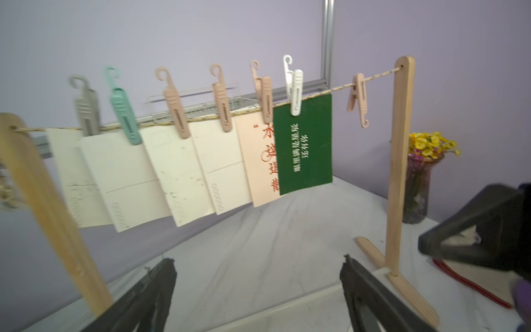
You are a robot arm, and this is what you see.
Estimate the camera's range to the green card. (Unit: centimetres) -> The green card is at a depth of 28.2 cm.
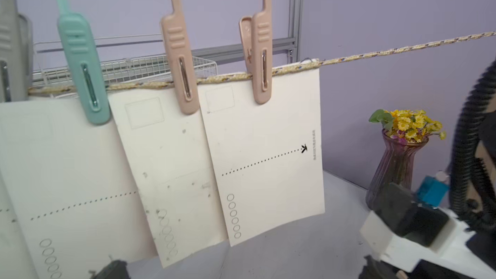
Estimate the camera's range to the black corrugated hose located at [462, 149]. (Unit: centimetres) -> The black corrugated hose located at [462, 149] is at a depth of 15.1 cm.
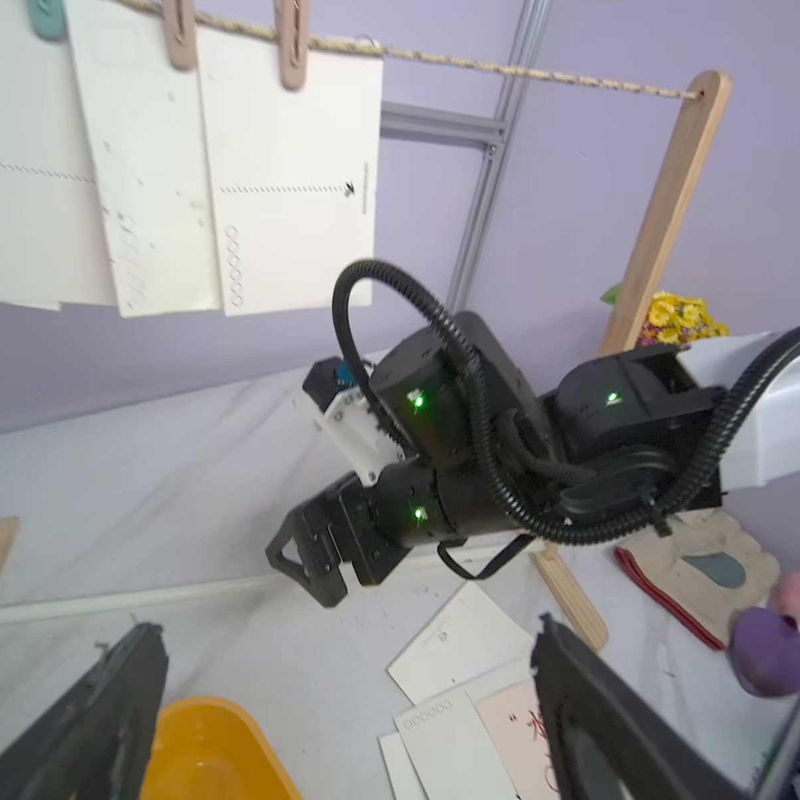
Estimate the camera's range to the black corrugated hose located at [609, 531]. (Unit: centimetres) -> The black corrugated hose located at [609, 531] is at a depth of 21.3 cm.
